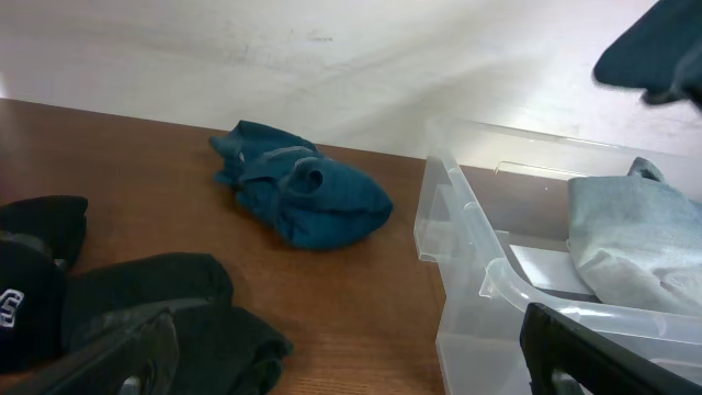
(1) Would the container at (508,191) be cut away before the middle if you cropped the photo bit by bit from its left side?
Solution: no
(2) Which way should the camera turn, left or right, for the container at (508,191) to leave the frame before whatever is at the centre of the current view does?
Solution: left
